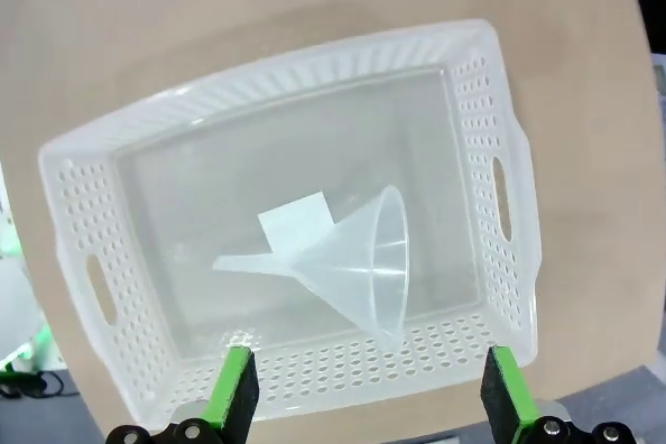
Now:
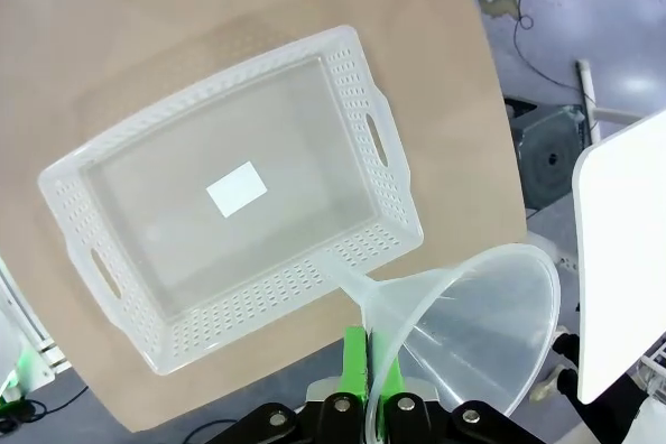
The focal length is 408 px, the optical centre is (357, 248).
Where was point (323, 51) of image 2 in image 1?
[448, 59]
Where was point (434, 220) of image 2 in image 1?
[551, 321]
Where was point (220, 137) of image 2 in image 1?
[289, 151]
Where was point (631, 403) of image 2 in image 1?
out of view
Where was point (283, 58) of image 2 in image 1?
[386, 54]
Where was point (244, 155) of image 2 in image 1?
[316, 182]
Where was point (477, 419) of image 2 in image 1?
on the gripper
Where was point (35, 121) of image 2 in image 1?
[75, 85]
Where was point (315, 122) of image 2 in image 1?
[422, 158]
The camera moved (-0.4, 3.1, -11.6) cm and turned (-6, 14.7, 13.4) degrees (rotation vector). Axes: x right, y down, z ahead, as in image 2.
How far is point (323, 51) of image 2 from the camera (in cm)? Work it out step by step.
In image 1: (448, 59)
Lens distortion: too large to triangulate
Estimated depth ~ 36.9 cm
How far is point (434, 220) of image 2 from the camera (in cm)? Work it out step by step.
In image 1: (551, 321)
Lens distortion: too large to triangulate
Estimated depth ~ 48.2 cm
